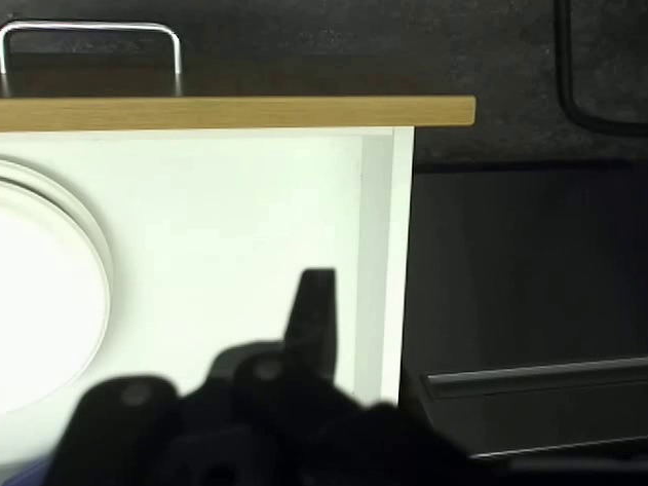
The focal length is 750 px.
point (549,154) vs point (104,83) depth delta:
879mm
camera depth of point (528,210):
1063mm
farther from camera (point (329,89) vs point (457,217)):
point (457,217)
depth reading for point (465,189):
1147mm
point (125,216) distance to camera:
560mm
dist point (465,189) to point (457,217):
125mm
